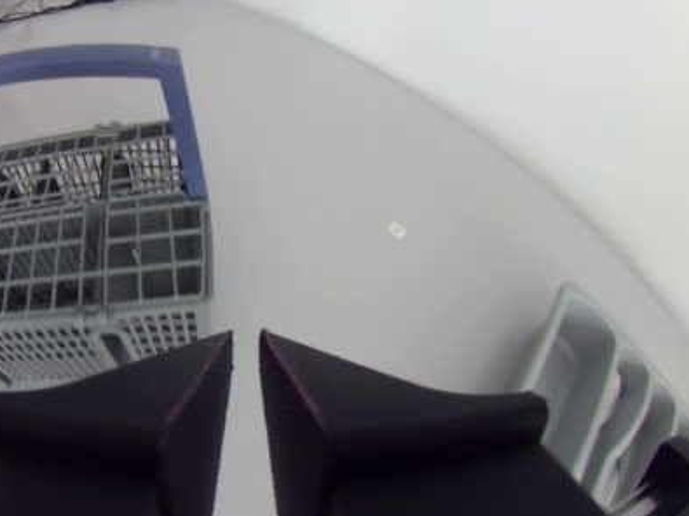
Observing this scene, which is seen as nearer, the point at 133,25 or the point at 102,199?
the point at 102,199

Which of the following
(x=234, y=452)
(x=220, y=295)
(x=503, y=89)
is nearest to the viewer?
(x=234, y=452)

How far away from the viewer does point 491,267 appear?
0.40 m

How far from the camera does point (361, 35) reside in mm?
595

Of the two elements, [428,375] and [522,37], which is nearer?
[428,375]

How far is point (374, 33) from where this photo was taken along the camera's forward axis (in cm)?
57.9

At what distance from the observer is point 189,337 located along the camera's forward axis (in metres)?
0.20

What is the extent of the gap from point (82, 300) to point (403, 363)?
0.24m

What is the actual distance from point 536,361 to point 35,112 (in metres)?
0.63

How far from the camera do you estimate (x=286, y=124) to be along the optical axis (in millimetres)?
462

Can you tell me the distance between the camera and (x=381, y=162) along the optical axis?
45.7 cm

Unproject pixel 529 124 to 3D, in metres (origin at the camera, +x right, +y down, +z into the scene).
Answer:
(0.277, -0.183, 0.509)

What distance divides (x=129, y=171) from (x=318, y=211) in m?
0.21

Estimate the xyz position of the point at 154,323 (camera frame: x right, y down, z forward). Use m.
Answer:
(-0.091, 0.033, 0.176)

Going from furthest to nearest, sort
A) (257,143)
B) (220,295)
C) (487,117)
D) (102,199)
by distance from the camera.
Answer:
(487,117), (257,143), (220,295), (102,199)

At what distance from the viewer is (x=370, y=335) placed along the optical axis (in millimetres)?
323

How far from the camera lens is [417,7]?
50.5 centimetres

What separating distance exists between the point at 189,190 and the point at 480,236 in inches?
12.96

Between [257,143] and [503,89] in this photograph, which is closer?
[257,143]

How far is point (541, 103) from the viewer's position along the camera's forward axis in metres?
0.48

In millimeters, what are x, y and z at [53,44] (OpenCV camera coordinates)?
(-508, -396, 499)

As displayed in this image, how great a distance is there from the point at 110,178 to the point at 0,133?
0.35 metres

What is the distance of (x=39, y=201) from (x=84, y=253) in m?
0.06
